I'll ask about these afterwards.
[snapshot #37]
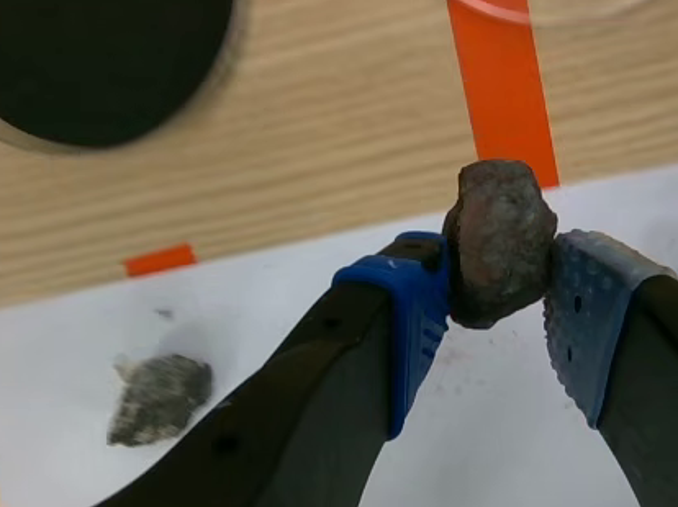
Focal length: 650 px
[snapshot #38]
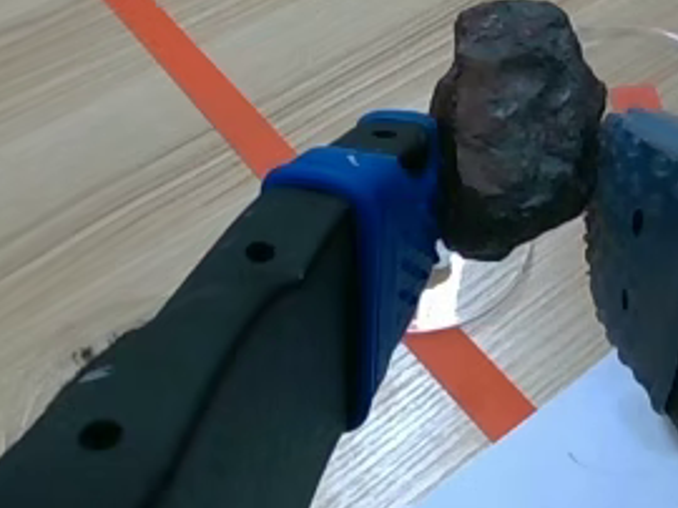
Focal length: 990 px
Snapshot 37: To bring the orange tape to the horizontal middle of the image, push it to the left.
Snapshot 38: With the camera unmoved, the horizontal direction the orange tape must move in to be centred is left.
